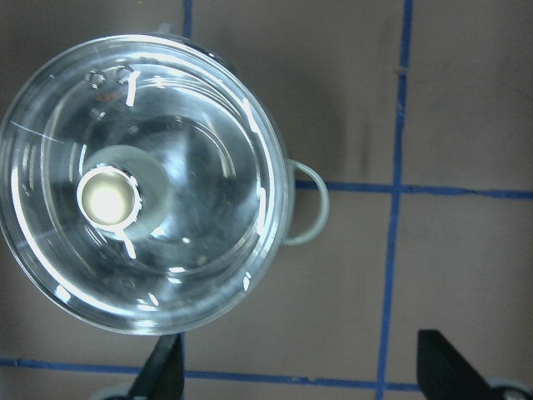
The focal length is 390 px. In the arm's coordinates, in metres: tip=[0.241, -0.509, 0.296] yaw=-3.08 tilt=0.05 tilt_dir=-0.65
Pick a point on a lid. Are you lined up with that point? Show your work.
Lid: pixel (145, 189)
Going straight down, the gripper lands at: (288, 233)
Error right in the image ≈ -0.101 m
Error up in the image ≈ 0.060 m
Image right, in the arm's axes = (cos(yaw), sin(yaw)) = (cos(-3.08), sin(-3.08)) = (-0.998, -0.062)
Image up, in the arm's axes = (-sin(yaw), cos(yaw)) = (0.062, -0.998)
Move = error right * image right + error up * image up = -0.101 * (-0.998, -0.062) + 0.060 * (0.062, -0.998) = (0.105, -0.054) m
Goal = tip + move = (0.241, -0.509) + (0.105, -0.054) = (0.346, -0.563) m
Distance to move = sqrt(0.105^2 + (-0.054)^2) = 0.118 m
Lined up (within 0.02 m)? 0.118 >= 0.02, so no
